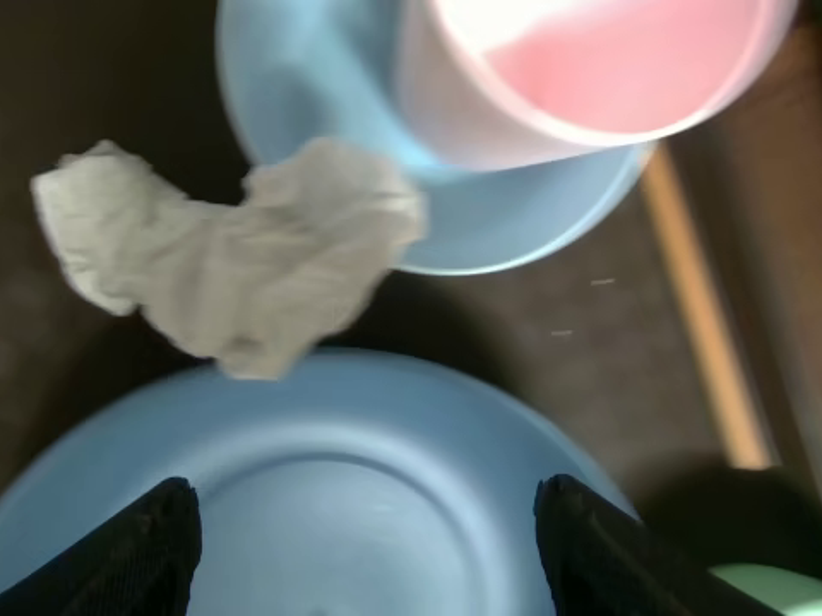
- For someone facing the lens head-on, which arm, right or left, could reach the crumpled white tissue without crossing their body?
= right
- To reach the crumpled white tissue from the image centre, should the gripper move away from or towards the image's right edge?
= away from
